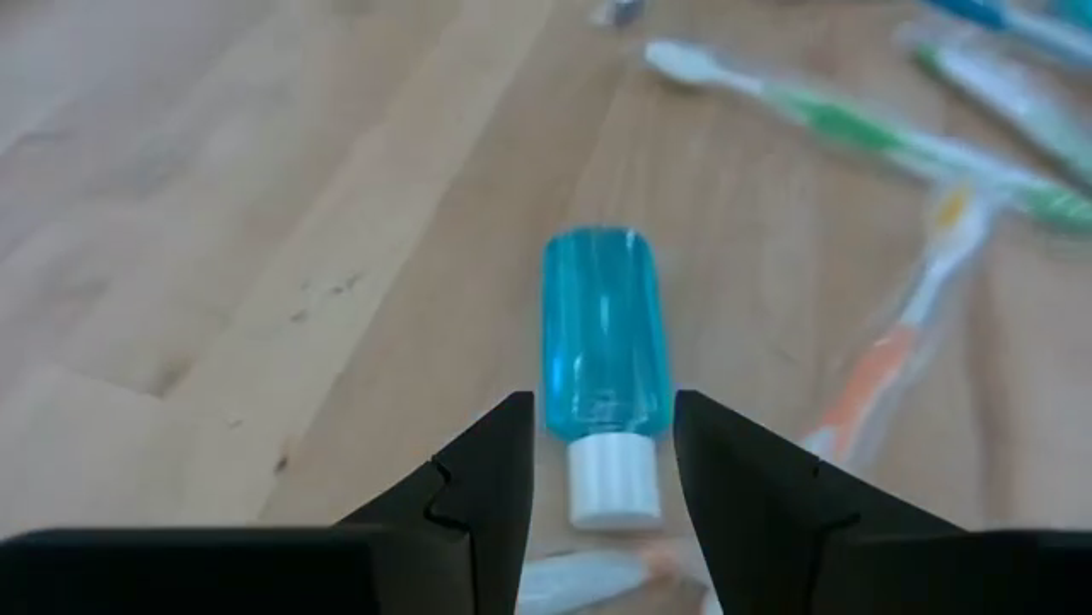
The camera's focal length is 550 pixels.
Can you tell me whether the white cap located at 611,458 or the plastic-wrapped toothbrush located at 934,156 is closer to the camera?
the white cap
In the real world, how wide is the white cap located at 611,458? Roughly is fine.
approx. 2cm
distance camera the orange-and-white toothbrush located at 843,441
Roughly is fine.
approx. 15cm
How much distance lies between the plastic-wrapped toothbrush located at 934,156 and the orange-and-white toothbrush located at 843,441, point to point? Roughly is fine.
approx. 14cm
